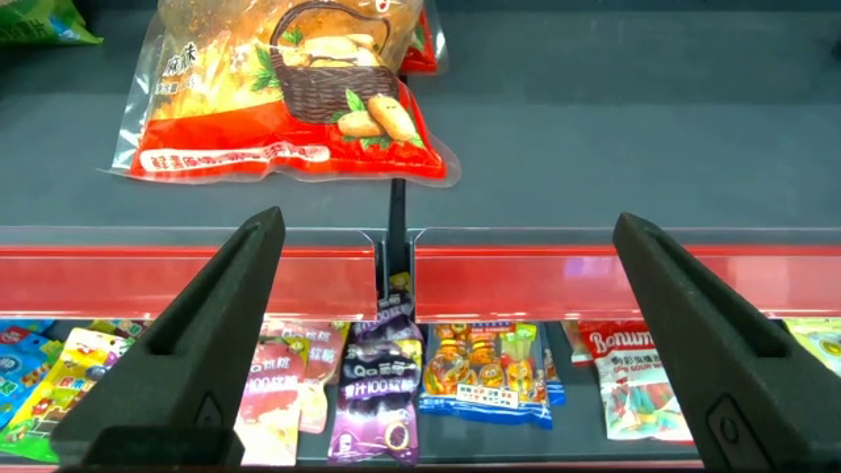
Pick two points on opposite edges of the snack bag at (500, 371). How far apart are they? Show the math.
Physical size: about 15.8 cm
Edge pixels: (426, 364), (546, 376)
Size in pixels = sqrt((546 - 426)^2 + (376 - 364)^2) = 121 px
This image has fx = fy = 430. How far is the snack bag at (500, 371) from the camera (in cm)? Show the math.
Depth = focal length * physical size / size in pixels = 430 * 15.8 / 121 = 56.1 cm
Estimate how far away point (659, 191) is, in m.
0.239
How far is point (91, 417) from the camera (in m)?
0.065
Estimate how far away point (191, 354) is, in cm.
7.7
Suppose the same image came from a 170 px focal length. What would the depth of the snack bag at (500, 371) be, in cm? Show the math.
Depth = focal length * physical size / size in pixels = 170 * 15.8 / 121 = 22.2 cm
